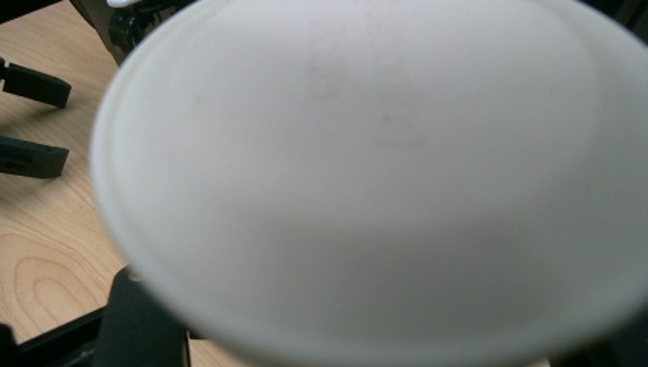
depth from camera for the point at 52,25
Reply in plain English.
Answer:
38.9 cm or so.
How far would I have to move to get from the point at 40,115 to the point at 61,75 in a straight line? Reply in plain English.
Answer:
Roughly 6.4 cm.
Is the point at 61,75 set back farther from the camera than the point at 40,115?
Answer:
yep
